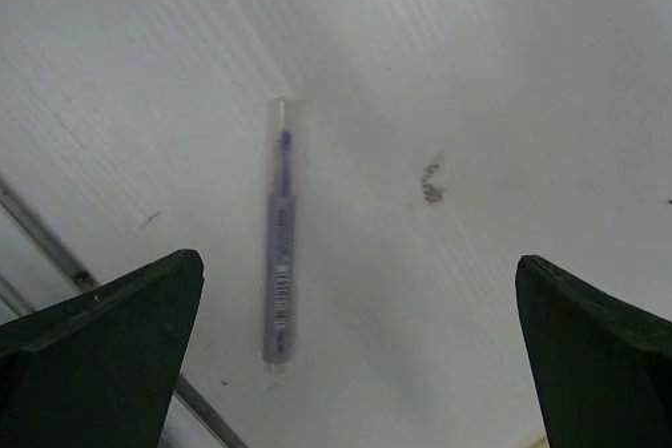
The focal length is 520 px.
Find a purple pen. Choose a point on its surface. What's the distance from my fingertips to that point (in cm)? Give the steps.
Where the fingertips would meet: at (356, 262), depth ≈ 14.9 cm
Purple pen: at (278, 342), depth ≈ 23.5 cm
Ahead = object depth - fingertip depth = 23.5 - 14.9 = 8.6 cm
Right of the fingertips ≈ -3.8 cm
Down from the fingertips ≈ 4.6 cm
Straight-line distance = √(ahead² + right² + down²) = √(8.6² + (-3.8)² + 4.6²) = 10.5 cm
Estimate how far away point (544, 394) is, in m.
0.12
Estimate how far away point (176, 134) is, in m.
0.21
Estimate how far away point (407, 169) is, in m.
0.23
